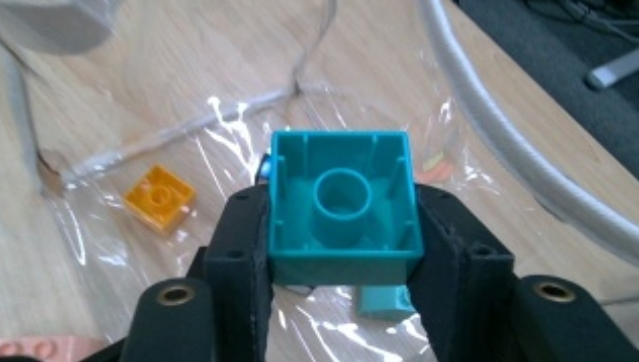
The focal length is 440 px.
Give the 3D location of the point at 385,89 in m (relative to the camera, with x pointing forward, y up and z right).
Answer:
(0.381, 0.078, 0.056)

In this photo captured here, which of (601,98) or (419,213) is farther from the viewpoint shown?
(601,98)

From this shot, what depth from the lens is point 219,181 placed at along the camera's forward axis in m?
0.303

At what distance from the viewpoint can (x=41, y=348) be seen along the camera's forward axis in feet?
0.692

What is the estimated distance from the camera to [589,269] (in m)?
0.337

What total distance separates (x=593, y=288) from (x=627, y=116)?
1401 mm

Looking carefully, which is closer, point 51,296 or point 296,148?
point 296,148

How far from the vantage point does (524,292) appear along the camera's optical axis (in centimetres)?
6.9

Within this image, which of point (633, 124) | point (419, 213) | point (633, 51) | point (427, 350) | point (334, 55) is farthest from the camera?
point (633, 51)

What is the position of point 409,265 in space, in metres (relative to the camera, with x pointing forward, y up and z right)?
(0.091, -0.018, 0.018)

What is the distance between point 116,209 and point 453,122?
27.5cm

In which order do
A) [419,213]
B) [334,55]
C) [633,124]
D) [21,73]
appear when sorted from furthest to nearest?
[633,124], [334,55], [21,73], [419,213]

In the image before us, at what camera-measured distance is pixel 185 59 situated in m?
0.349

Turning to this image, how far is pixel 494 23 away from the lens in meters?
1.542

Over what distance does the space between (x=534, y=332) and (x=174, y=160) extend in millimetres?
276

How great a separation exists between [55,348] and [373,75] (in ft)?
1.001

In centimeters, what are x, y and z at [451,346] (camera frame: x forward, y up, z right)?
(7.7, -2.9, 2.3)

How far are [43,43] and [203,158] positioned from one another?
0.170 meters

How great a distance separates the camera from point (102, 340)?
23.7 cm

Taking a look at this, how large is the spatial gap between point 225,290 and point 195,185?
237mm

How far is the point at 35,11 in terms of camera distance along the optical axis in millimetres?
129

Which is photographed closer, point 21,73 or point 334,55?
point 21,73

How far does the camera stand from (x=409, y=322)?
284mm
